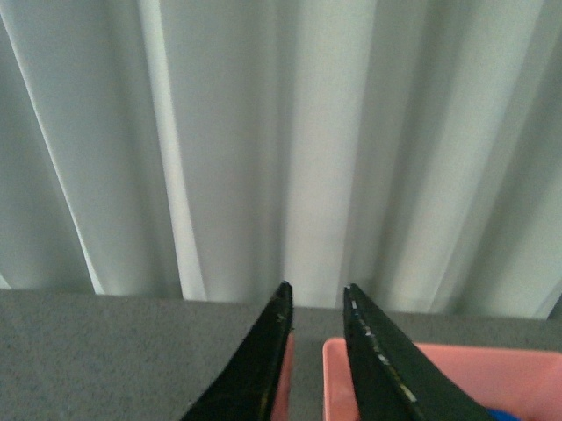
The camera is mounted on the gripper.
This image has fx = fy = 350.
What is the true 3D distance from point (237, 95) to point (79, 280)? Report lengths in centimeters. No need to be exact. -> Approximately 42 cm.
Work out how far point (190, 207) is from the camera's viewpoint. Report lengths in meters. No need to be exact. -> Approximately 0.43 m.
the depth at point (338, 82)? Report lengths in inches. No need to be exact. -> Approximately 14 in.
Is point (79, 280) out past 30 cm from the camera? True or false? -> True.
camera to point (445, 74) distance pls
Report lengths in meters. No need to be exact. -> Approximately 0.35 m.
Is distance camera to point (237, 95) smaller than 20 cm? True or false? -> False.
